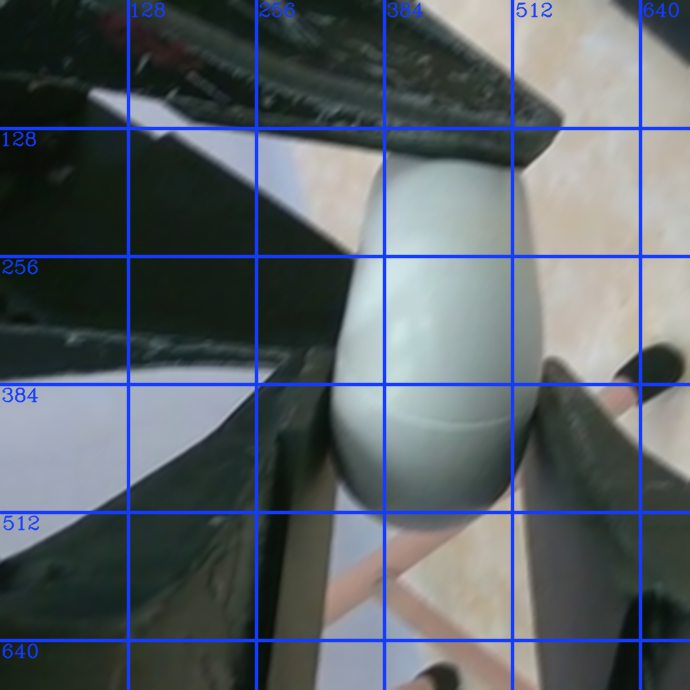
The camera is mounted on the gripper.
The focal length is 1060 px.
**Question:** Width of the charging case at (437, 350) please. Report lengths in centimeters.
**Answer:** About 2 centimetres across.

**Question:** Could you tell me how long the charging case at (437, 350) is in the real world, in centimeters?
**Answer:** 4 centimetres or so.

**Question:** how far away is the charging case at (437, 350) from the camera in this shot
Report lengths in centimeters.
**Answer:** Approximately 11 centimetres.

